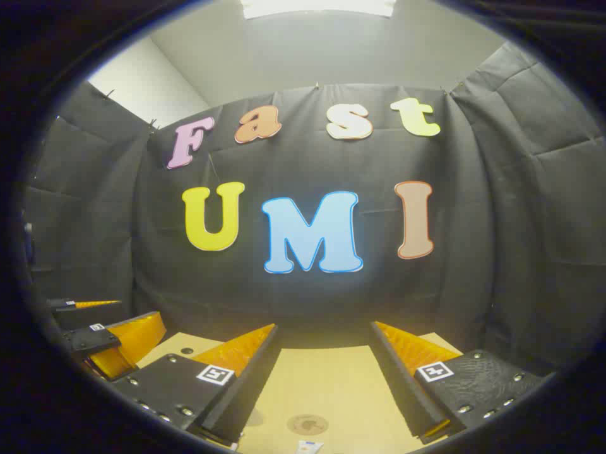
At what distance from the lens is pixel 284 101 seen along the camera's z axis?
82.4cm

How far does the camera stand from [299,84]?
52.02 inches

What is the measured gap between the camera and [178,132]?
0.868 meters

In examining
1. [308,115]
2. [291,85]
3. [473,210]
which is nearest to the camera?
[473,210]

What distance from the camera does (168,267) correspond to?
745mm

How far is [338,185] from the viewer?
718 millimetres

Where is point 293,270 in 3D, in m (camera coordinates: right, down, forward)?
(-0.034, 0.174, 0.697)

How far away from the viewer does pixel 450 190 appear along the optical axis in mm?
653

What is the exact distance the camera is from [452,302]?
23.29 inches

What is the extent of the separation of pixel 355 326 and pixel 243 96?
83.53 inches

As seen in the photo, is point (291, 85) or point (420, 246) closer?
point (420, 246)

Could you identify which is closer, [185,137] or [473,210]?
[473,210]

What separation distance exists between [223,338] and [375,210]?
85.1 centimetres

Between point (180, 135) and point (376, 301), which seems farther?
point (180, 135)

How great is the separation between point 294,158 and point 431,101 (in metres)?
0.845

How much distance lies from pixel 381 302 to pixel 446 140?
862 millimetres

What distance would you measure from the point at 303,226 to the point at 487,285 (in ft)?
2.582

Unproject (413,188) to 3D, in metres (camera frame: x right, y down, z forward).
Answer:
(0.417, -0.172, 0.678)

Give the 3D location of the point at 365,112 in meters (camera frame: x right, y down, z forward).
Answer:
(0.271, -0.604, 0.765)

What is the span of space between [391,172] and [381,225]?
0.803ft

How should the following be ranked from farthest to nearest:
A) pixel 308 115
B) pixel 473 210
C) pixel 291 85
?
pixel 291 85
pixel 308 115
pixel 473 210

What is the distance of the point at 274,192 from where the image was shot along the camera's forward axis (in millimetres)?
742

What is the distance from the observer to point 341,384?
0.405 m
